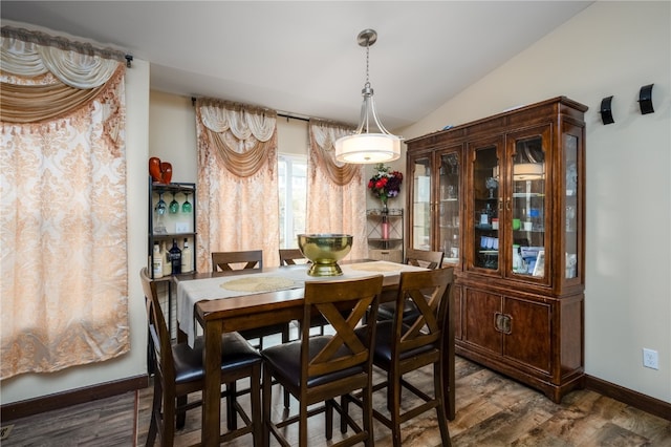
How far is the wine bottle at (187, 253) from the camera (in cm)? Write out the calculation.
Endpoints: (187, 238), (187, 272)
True size ≈ 31.5 cm
Apparent size = 272 − 238 = 34 px
Focal length ≈ 330 px
Distance from the camera = focal length × true size / apparent size = 330 × 31.5 / 34 = 305.7 cm
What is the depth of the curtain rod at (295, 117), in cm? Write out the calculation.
Endpoints: (276, 114), (309, 120)
True size ≈ 37.8 cm
Apparent size = √((309 − 276)² + (120 − 114)²) = 34 px
Distance from the camera = focal length × true size / apparent size = 330 × 37.8 / 34 = 366.9 cm
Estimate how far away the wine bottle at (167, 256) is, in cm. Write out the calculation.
Endpoints: (166, 241), (166, 276)
True size ≈ 30.7 cm
Apparent size = 276 − 241 = 35 px
Distance from the camera = focal length × true size / apparent size = 330 × 30.7 / 35 = 289.5 cm
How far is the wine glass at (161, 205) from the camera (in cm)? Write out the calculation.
Endpoints: (161, 192), (161, 215)
True size ≈ 21.0 cm
Apparent size = 215 − 192 = 23 px
Distance from the camera = focal length × true size / apparent size = 330 × 21.0 / 23 = 301.3 cm
